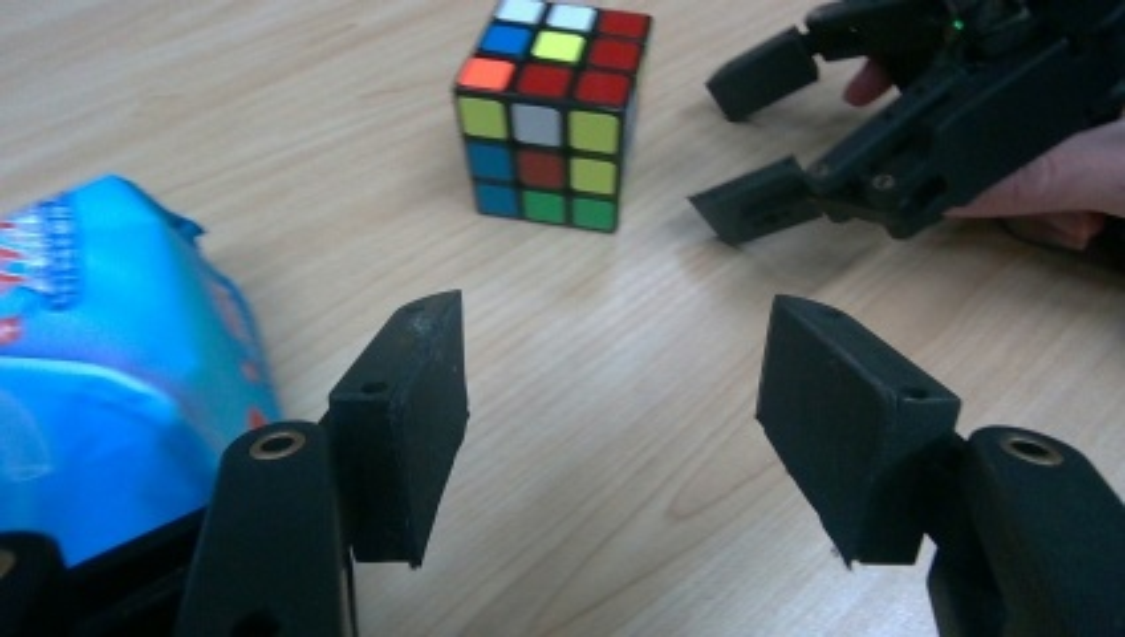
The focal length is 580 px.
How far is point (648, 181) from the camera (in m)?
0.235
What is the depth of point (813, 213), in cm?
18.8
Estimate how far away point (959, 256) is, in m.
0.213
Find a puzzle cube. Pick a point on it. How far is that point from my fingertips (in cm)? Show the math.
Where the fingertips would meet: at (611, 357), depth ~ 11.4 cm
Puzzle cube: at (545, 91), depth ~ 17.8 cm
Forward = object depth - fingertip depth = 17.8 - 11.4 = 6.4 cm
Right of the fingertips ~ -1.5 cm
Down from the fingertips ~ -7.8 cm
Distance = sqrt(forward**2 + right**2 + down**2) = sqrt(6.4**2 + (-1.5)**2 + (-7.8)**2) = 10.2 cm
